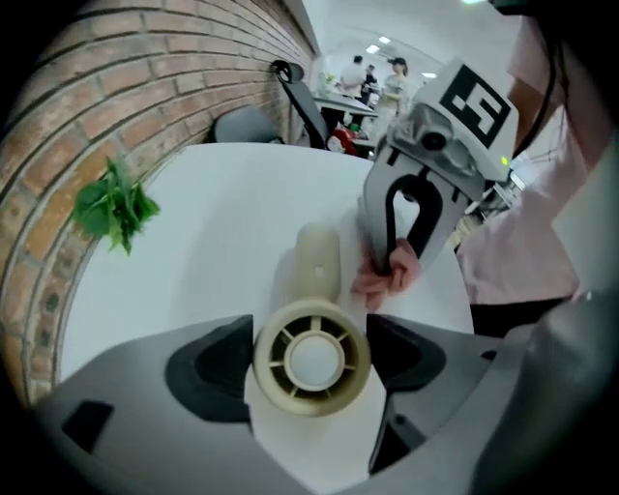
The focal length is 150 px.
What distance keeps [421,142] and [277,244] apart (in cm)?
15.8

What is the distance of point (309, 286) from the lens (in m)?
0.103

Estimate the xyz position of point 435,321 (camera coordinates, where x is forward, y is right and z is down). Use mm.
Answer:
(127, 145, 87)

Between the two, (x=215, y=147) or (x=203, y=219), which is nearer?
(x=203, y=219)

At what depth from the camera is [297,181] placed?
21.4 centimetres

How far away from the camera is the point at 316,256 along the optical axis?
0.360 ft

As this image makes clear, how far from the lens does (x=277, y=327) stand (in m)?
0.079

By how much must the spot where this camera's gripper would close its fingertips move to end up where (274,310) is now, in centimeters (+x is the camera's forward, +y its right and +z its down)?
(0.9, -3.9, 0.3)

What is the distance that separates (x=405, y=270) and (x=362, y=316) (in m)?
0.059

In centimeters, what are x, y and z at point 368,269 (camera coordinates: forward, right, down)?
(12.5, 5.2, 2.0)

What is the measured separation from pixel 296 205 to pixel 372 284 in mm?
133

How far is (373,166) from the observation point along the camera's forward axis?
0.107 metres

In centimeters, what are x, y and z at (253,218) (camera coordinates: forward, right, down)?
(16.7, -6.8, -3.3)

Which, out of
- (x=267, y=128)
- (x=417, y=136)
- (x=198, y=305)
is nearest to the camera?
(x=417, y=136)

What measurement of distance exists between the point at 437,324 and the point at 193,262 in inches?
11.01

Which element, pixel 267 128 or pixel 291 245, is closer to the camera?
pixel 291 245

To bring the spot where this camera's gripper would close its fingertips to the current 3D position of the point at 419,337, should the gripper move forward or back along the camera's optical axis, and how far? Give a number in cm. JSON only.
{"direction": "back", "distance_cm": 6.1}

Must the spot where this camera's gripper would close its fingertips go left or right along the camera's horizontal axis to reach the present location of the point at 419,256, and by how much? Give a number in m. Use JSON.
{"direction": "right", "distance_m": 0.087}

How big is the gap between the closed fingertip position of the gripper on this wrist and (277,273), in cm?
5.6

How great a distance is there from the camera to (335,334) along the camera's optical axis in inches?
3.40

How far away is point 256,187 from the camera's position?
19.6 centimetres

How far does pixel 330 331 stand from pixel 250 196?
18.4 cm

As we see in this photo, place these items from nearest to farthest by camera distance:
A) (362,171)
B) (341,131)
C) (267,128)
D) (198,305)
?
(198,305) → (362,171) → (267,128) → (341,131)

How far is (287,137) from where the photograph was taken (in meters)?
1.207

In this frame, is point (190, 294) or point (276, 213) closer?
point (190, 294)

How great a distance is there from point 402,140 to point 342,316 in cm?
13.7

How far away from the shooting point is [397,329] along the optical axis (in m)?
0.064
